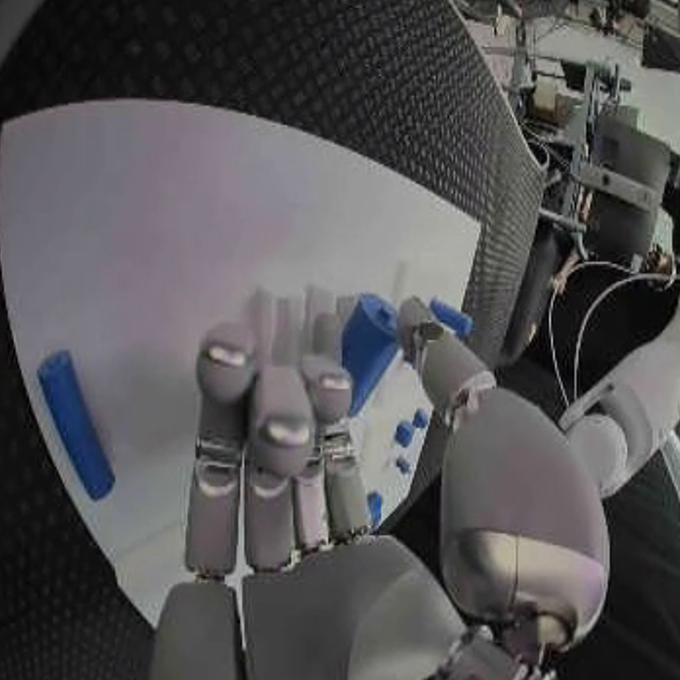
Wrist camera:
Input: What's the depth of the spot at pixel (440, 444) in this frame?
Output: Approximately 0.484m
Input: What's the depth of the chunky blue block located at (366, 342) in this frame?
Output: Approximately 0.151m
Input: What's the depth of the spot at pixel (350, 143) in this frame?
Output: Approximately 0.138m
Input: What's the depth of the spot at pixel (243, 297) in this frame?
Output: Approximately 0.123m
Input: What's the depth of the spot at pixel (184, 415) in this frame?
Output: Approximately 0.117m
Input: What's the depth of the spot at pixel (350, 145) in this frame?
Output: Approximately 0.139m
